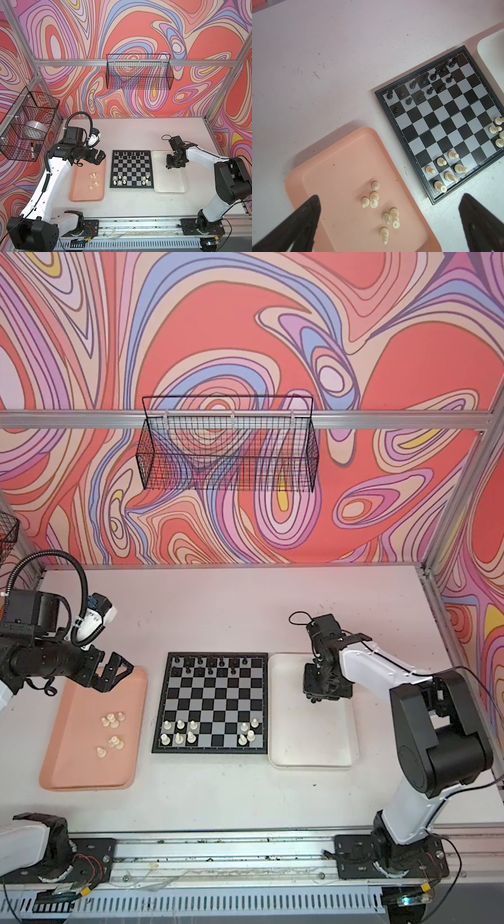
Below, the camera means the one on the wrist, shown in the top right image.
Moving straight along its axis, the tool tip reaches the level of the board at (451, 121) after 22 centimetres.
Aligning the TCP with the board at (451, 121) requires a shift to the right.
